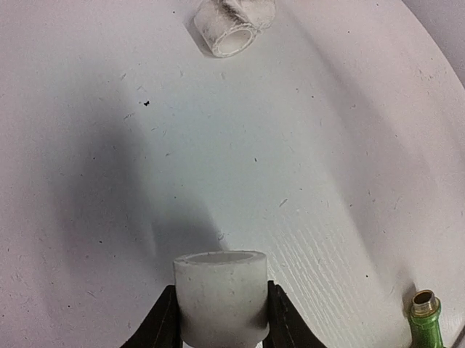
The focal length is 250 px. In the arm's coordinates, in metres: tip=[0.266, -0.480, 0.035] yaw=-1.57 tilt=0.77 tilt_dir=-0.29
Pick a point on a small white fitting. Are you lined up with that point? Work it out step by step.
Small white fitting: at (221, 286)
Going straight down, the gripper lands at: (227, 294)
Gap right in the image ≈ -0.009 m
Gap up in the image ≈ 0.010 m
Image right, in the arm's axes = (cos(yaw), sin(yaw)) = (cos(-1.57), sin(-1.57)) = (0.001, -1.000)
Image up, in the arm's axes = (-sin(yaw), cos(yaw)) = (1.000, 0.001)
Move = gap right × image right + gap up × image up = -0.009 × (0.001, -1.000) + 0.010 × (1.000, 0.001) = (0.010, 0.009) m
New position = tip + move = (0.266, -0.480) + (0.010, 0.009) = (0.276, -0.471) m
Length of the move = √(0.010² + 0.009²) = 0.013 m
Lined up (within 0.02 m)? 0.013 < 0.02, so yes
